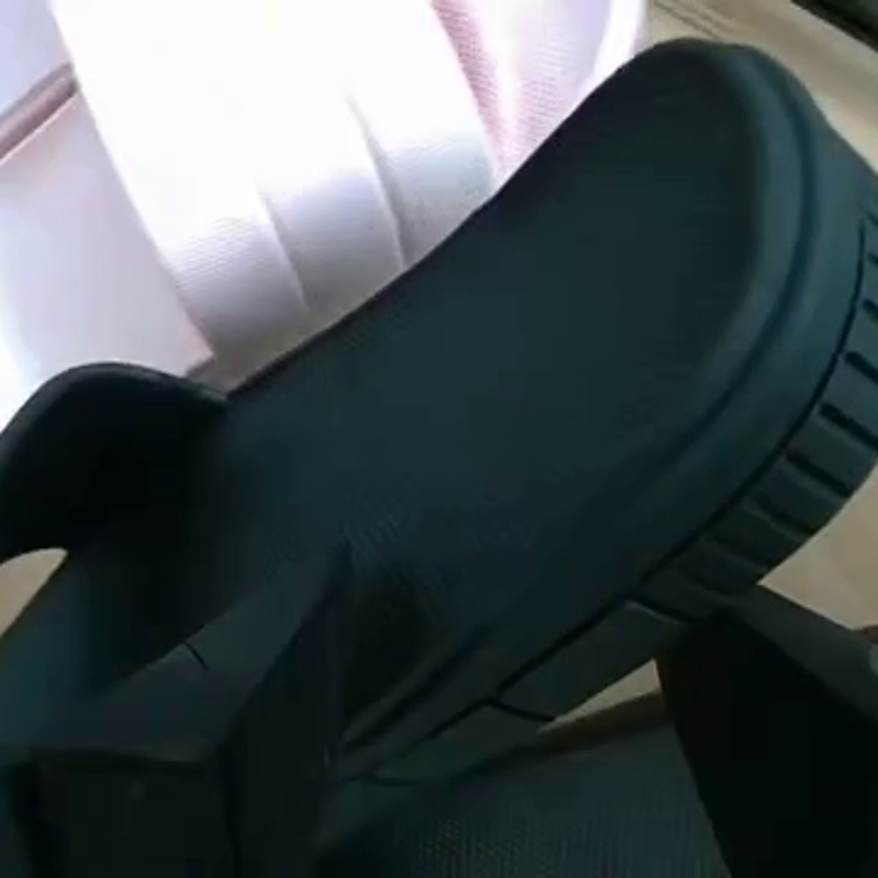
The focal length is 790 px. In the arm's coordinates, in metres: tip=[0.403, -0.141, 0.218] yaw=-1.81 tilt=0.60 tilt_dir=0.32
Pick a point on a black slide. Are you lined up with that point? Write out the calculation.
Black slide: at (567, 418)
Where the gripper would land if lowered straight down: (511, 573)
Offset right in the image ≈ 0.010 m
Offset up in the image ≈ 0.020 m
Image right, in the arm's axes = (cos(yaw), sin(yaw)) = (cos(-1.81), sin(-1.81)) = (-0.237, -0.972)
Image up, in the arm's axes = (-sin(yaw), cos(yaw)) = (0.972, -0.237)
Move = offset right * image right + offset up * image up = 0.010 * (-0.237, -0.972) + 0.020 * (0.972, -0.237) = (0.017, -0.014) m
Goal = tip + move = (0.403, -0.141) + (0.017, -0.014) = (0.420, -0.155) m
Length of the move = sqrt(0.017^2 + (-0.014)^2) = 0.022 m
Lined up (within 0.02 m)? 0.022 >= 0.02, so no
